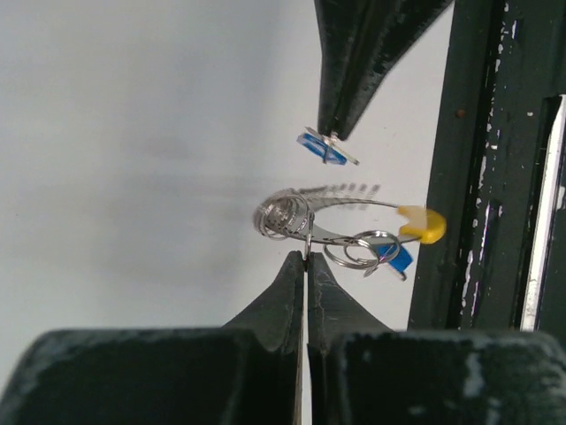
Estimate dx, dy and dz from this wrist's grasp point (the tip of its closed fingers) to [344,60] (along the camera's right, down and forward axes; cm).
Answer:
(0.9, -6.4, -3.6)

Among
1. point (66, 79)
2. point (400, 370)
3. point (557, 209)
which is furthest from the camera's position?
point (66, 79)

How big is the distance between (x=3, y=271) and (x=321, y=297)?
45.4 cm

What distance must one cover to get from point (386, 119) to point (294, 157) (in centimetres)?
8.9

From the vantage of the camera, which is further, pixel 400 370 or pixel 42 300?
pixel 42 300

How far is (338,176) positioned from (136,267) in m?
0.22

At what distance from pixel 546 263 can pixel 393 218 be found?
12.7 centimetres

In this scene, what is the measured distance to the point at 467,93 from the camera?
1.040 feet

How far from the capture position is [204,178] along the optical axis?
1.213 ft

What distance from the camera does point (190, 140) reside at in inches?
14.73

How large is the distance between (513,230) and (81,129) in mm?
420

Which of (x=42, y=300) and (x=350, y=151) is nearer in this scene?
(x=350, y=151)

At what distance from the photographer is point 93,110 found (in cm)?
40.2

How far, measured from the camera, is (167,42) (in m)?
0.38

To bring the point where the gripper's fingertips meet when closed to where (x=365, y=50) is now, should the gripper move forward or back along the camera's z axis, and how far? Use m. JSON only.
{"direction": "back", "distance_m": 0.041}

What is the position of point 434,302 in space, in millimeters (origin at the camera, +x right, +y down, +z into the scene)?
(132, 78, 321)

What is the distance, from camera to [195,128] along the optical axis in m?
0.37

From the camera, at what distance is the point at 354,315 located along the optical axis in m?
0.08

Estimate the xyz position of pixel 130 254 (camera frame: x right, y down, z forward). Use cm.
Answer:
(-15.0, 4.2, 38.9)

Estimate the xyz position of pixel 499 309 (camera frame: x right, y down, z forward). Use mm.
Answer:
(178, 80, 300)

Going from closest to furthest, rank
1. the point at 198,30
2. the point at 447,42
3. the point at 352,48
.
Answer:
the point at 352,48, the point at 447,42, the point at 198,30

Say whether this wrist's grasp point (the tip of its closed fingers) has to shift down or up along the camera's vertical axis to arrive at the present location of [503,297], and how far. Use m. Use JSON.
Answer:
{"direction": "down", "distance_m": 0.051}

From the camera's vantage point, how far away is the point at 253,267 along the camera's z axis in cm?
35.6

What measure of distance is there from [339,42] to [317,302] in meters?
0.07

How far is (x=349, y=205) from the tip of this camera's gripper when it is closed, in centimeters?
19.3

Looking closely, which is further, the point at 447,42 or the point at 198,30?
the point at 198,30

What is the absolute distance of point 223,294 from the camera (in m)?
0.36
